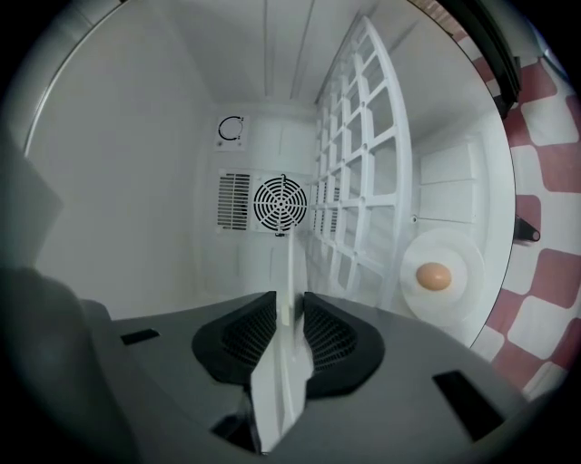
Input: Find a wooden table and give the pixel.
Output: Can't see any wooden table.
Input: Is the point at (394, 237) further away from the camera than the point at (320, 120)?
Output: Nope.
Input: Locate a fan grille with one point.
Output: (280, 203)
